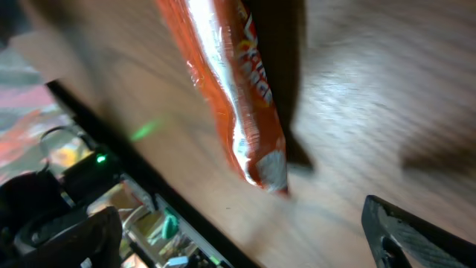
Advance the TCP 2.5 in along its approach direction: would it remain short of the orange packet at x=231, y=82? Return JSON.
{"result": false}
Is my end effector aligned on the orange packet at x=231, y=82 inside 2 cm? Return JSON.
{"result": false}
